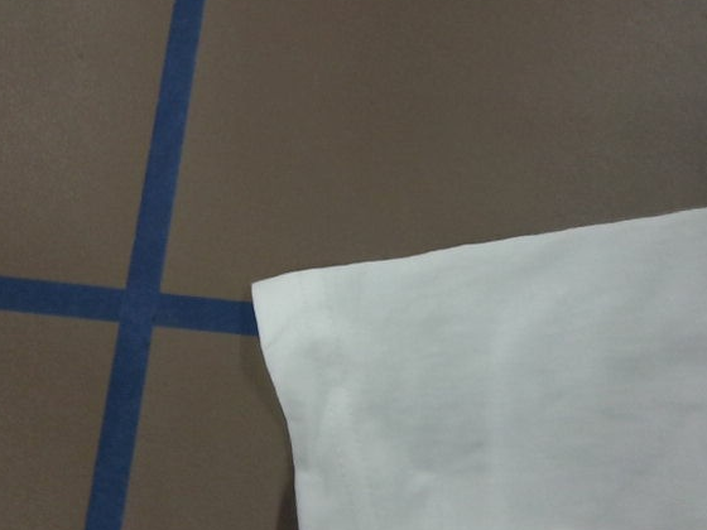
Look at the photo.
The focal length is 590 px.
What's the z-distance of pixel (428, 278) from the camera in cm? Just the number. 17.6
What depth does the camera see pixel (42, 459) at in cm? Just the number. 16.4
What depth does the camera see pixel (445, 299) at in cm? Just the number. 17.4
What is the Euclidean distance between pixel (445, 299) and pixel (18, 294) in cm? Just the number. 12.7
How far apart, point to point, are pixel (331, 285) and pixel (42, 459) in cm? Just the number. 9.5
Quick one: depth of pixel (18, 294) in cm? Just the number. 17.4
